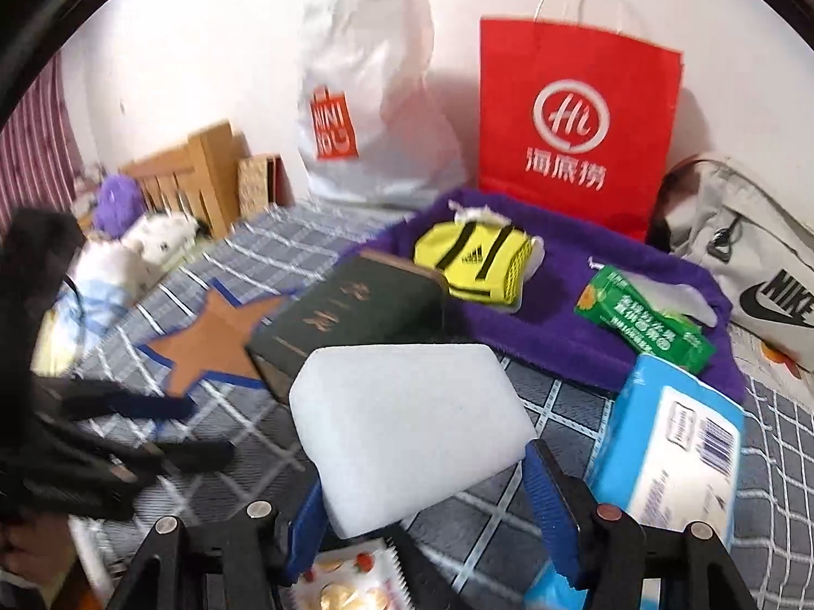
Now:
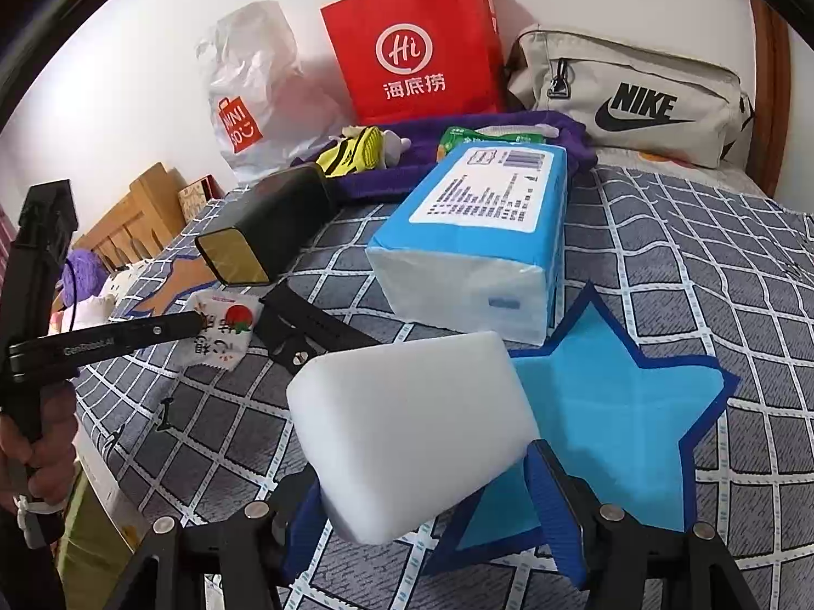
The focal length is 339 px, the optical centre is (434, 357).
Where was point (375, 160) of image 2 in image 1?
[516, 290]
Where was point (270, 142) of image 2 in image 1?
[364, 165]
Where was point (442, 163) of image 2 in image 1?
[639, 418]
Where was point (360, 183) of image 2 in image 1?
[495, 330]
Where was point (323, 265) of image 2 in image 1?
hidden
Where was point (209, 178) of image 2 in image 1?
[277, 161]
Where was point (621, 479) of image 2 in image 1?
out of view
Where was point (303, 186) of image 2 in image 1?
[421, 318]
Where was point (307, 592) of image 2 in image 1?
out of view
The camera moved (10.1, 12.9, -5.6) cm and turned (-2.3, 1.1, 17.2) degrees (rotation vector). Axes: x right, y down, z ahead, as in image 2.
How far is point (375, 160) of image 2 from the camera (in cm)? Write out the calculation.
In image 1: (516, 290)
Lens distortion: too large to triangulate
Depth ≈ 30.5 cm
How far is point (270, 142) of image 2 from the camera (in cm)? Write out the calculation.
In image 1: (364, 165)
Lens distortion: too large to triangulate
Depth ≈ 41.3 cm
